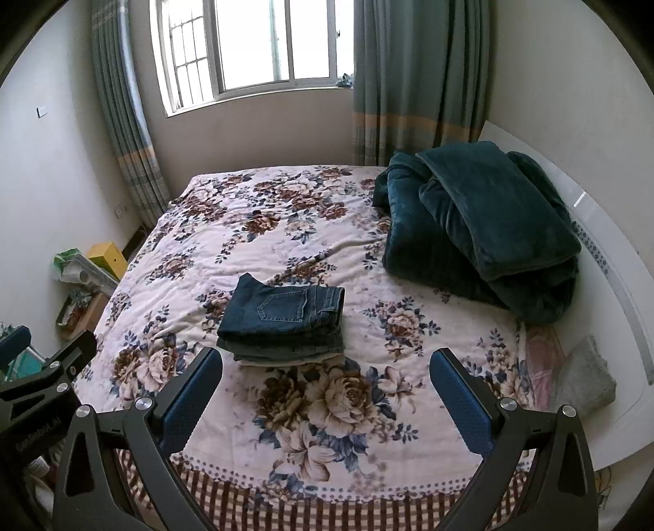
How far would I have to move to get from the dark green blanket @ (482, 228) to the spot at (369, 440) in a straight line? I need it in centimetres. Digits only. 67.5
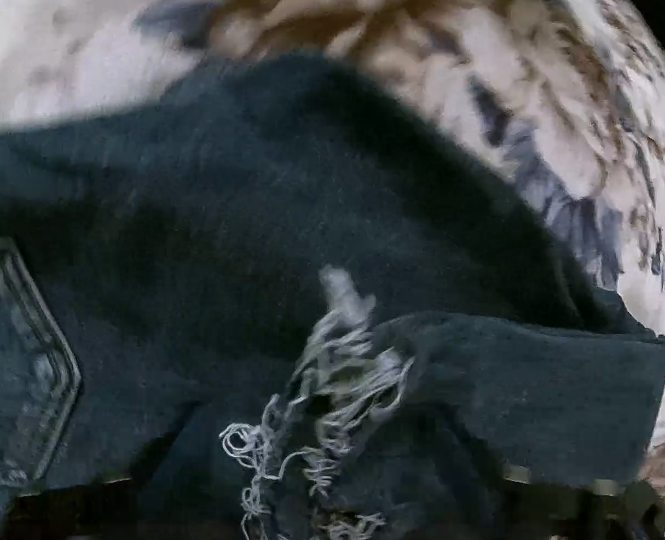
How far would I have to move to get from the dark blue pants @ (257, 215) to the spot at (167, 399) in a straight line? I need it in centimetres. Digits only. 7.1
